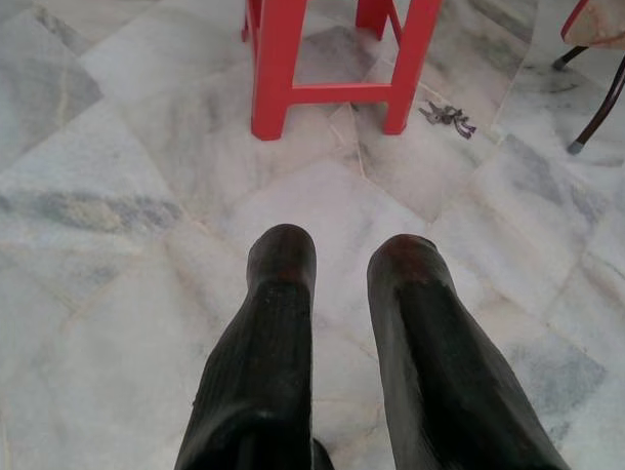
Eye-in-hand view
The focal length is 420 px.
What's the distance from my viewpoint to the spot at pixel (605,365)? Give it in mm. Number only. 740
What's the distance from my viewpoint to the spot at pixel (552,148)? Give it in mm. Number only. 932
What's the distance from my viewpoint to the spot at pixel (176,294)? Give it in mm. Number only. 705
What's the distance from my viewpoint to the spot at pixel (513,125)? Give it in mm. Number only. 946
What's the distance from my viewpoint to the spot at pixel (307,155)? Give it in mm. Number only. 854
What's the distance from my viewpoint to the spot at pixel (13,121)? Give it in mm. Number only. 818
